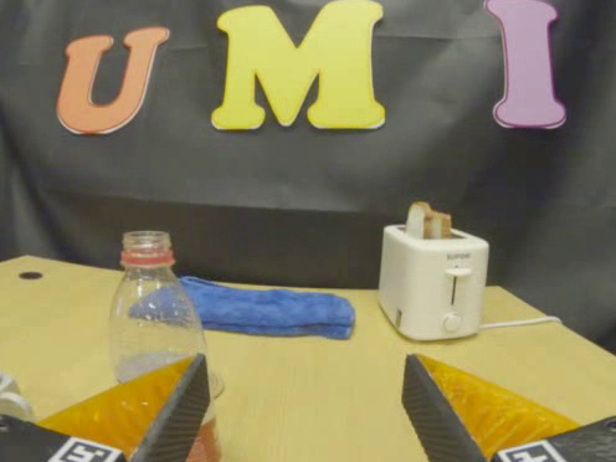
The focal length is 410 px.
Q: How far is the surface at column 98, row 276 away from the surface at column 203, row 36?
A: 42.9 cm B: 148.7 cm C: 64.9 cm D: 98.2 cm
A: C
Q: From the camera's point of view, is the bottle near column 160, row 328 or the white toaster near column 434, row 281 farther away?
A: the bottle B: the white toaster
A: B
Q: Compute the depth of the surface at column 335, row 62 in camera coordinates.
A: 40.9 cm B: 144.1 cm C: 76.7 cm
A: C
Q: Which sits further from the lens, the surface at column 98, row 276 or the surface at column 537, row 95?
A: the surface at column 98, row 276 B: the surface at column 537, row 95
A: A
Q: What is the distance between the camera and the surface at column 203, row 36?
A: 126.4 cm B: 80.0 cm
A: B
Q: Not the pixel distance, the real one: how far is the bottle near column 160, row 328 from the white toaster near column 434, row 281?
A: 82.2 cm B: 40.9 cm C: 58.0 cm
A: B
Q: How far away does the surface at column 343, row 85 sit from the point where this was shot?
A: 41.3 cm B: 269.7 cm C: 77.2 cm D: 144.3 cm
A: C
